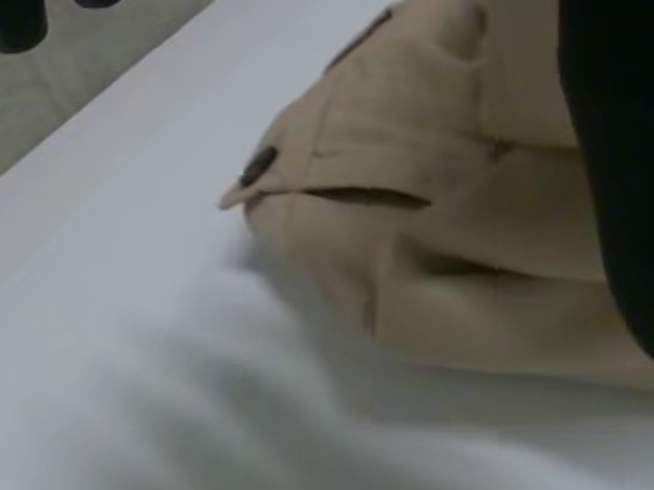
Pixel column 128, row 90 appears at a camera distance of 0.59 meters.
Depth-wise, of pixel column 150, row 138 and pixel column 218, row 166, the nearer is pixel column 218, row 166.
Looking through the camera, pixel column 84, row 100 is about 0.62 meters away.
